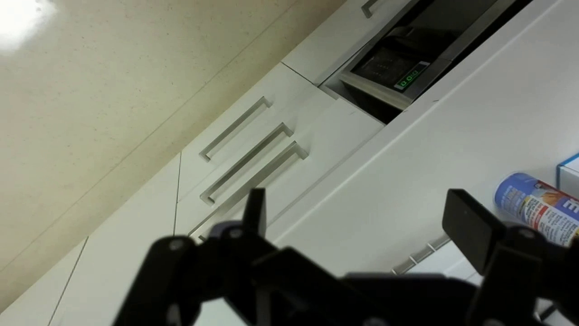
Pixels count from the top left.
further back: the blue spray can near (538, 206) or the surface at (81, 244) - the surface at (81, 244)
distance the blue spray can near (538, 206) to the surface at (227, 40) - 1044 millimetres
more distant of the counter near (434, 167) / the surface at (153, 107) - the surface at (153, 107)
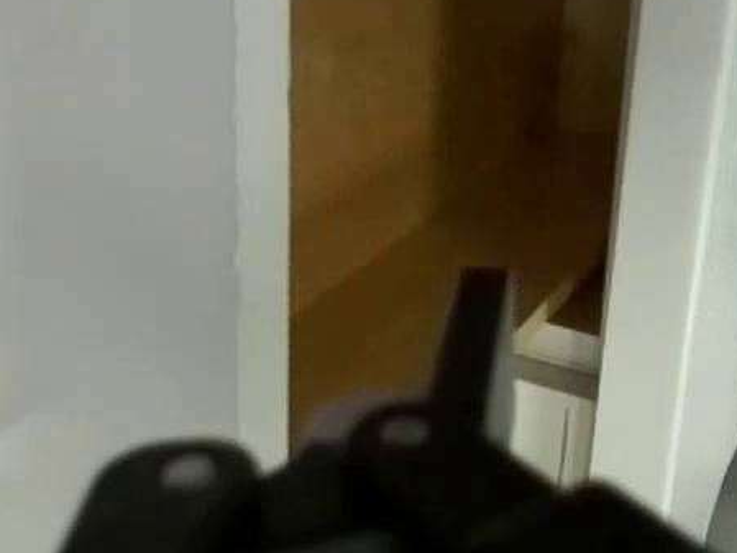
further back: the surface at (485, 365) or the surface at (145, 522) - the surface at (485, 365)
distance the surface at (151, 514) to the surface at (145, 522) - 1 millimetre
more distant of the surface at (483, 335) / the surface at (151, 514) - the surface at (483, 335)
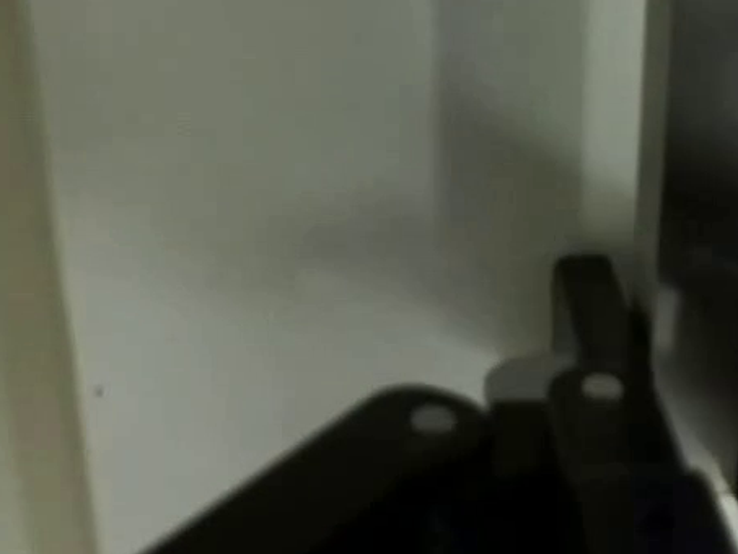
distance the surface at (579, 333) to the surface at (559, 403) - 25 millimetres
more distant of the surface at (673, 284) / the surface at (8, 408) - the surface at (8, 408)
